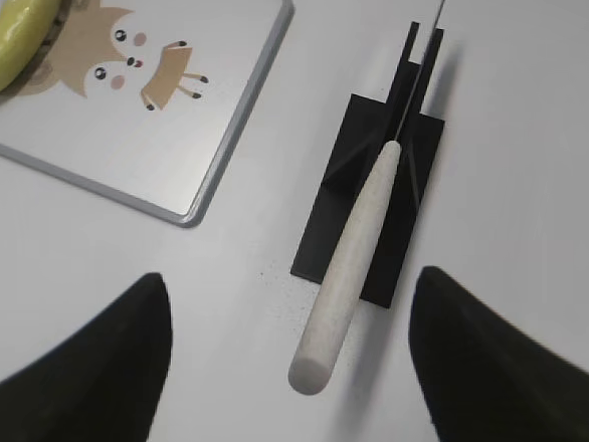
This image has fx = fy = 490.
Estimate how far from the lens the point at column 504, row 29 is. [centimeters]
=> 41.3 centimeters
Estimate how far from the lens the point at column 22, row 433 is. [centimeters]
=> 6.3 centimeters
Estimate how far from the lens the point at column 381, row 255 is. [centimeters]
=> 37.4 centimeters
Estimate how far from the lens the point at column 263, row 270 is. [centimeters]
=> 38.1 centimeters
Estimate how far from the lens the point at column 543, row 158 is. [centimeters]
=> 38.9 centimeters
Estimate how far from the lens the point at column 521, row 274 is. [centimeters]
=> 37.1 centimeters
